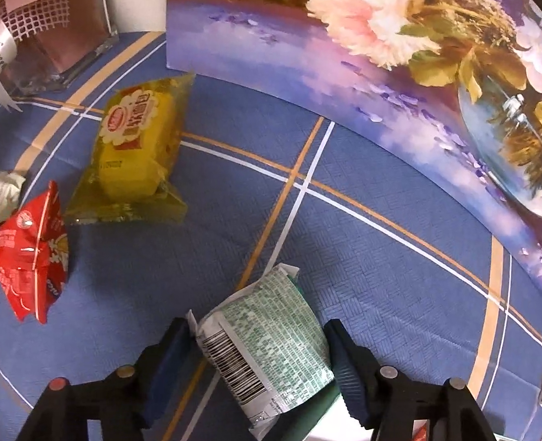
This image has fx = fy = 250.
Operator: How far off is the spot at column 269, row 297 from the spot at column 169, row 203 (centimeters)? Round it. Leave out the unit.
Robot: 7
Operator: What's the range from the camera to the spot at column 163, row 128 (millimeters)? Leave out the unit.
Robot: 120
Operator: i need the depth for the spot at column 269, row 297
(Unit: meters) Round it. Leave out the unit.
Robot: 0.10
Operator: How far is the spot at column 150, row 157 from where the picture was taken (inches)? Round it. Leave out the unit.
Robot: 4
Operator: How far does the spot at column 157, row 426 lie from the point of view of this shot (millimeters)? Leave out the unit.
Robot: 94
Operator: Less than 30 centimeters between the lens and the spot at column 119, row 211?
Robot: Yes.
